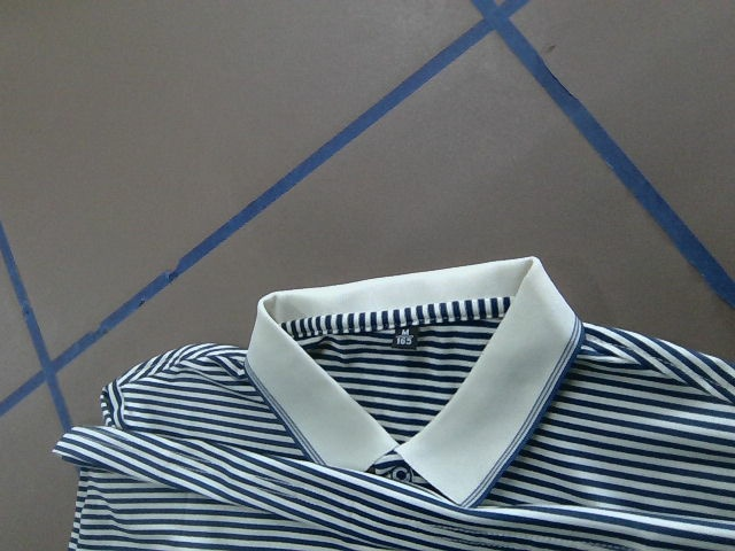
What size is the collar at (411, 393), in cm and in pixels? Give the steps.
Physical span ≈ 16.0 cm
Endpoints: (278, 412), (564, 372)
Apparent span = √((564 - 278)² + (412 - 372)²) = 289 px
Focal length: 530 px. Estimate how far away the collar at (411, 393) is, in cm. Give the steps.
Distance = focal length × physical span / apparent span = 530 × 16.0 / 289 = 29.3 cm
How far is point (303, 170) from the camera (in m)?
0.344
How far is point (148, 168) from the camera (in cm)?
39.0
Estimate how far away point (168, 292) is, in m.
0.366
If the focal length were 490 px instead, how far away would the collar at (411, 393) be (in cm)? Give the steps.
Distance = focal length × physical span / apparent span = 490 × 16.0 / 289 = 27.1 cm
